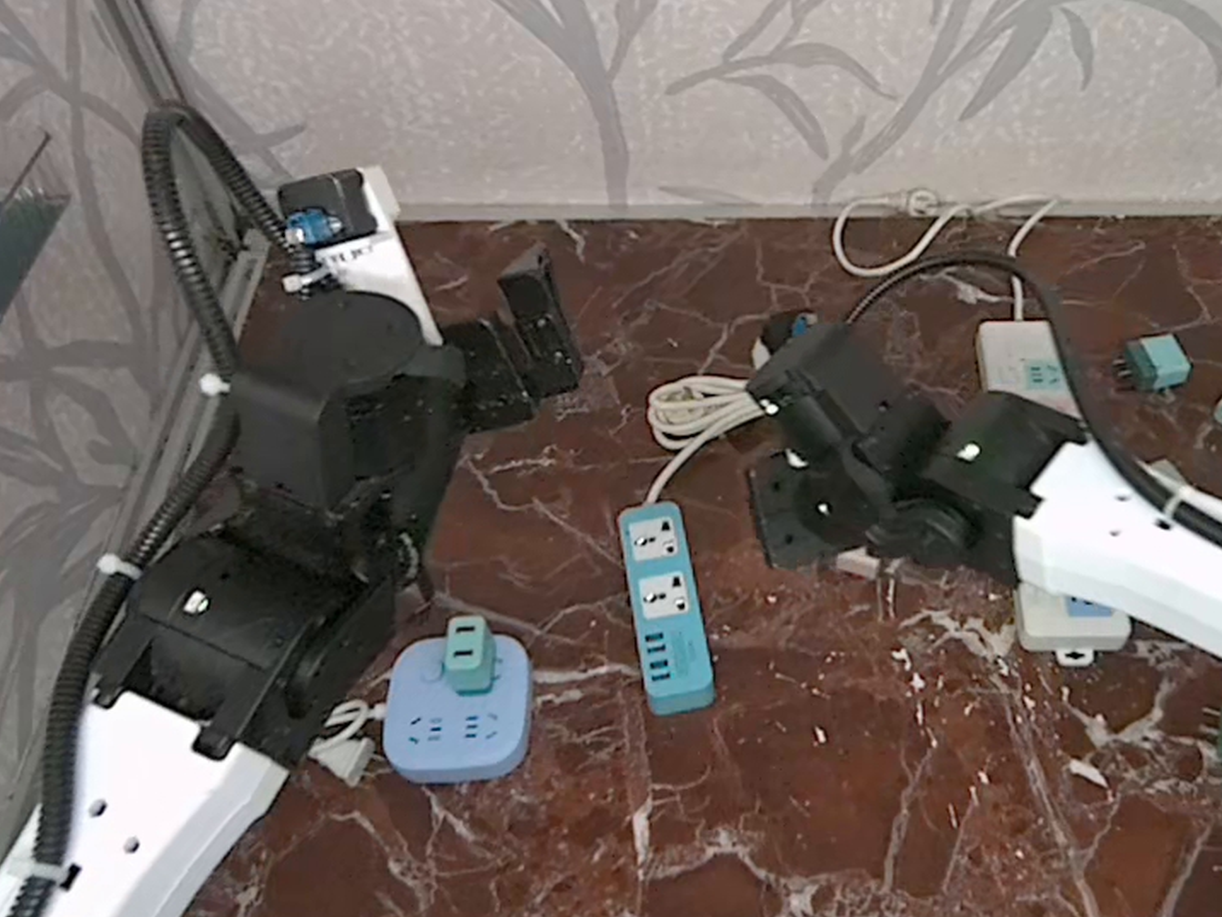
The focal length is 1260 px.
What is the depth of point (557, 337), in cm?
61.1
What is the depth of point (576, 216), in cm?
126.4
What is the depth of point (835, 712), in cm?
92.7
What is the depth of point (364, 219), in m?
0.574
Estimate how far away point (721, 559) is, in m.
1.009
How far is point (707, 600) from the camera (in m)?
0.984
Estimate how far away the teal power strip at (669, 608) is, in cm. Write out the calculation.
Edges: (652, 505), (686, 712)
Real span: about 16.6 cm
Span in the image = sqrt((686 - 652)^2 + (712 - 505)^2) = 210 px
Depth = focal length * real span / span in the image = 1260 * 16.6 / 210 = 99.6 cm
